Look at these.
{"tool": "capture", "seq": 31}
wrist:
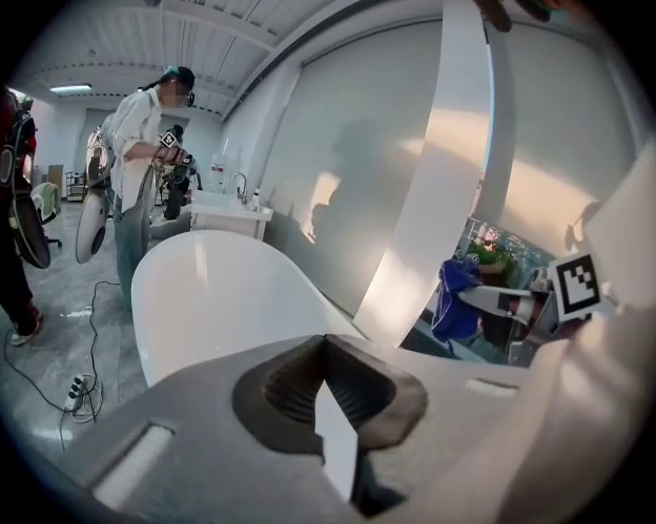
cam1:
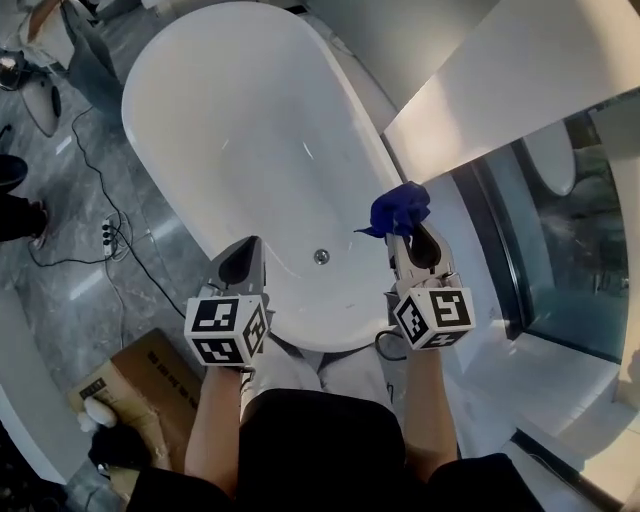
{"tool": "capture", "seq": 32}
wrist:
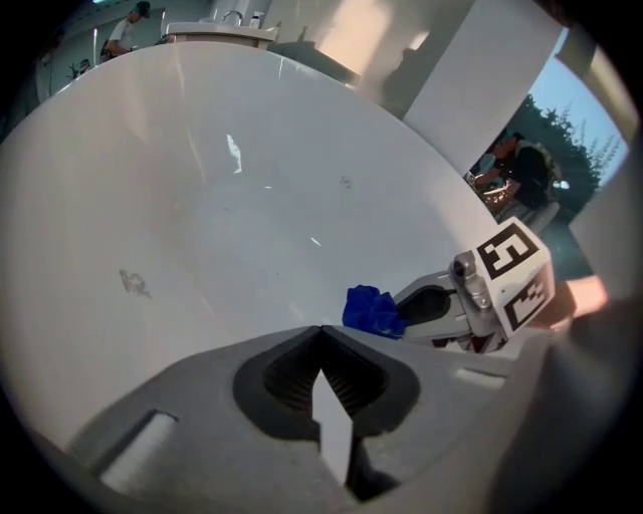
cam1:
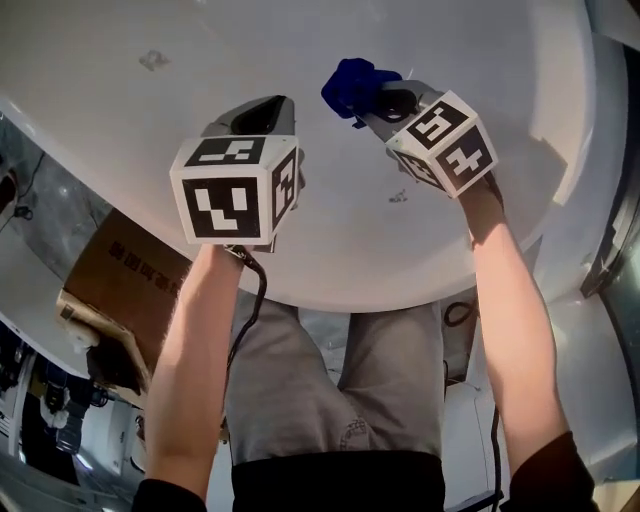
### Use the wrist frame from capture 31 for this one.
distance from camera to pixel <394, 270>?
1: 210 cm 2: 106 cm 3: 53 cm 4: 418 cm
3: 53 cm

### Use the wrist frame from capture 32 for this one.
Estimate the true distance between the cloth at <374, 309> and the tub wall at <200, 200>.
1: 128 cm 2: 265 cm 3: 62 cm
3: 62 cm

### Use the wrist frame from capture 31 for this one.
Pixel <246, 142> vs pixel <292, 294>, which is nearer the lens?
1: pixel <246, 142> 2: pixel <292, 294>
2: pixel <292, 294>

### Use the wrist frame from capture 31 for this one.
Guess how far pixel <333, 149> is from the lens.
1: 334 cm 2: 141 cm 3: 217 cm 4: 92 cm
4: 92 cm

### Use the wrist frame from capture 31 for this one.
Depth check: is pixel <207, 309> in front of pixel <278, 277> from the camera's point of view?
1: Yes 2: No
1: Yes

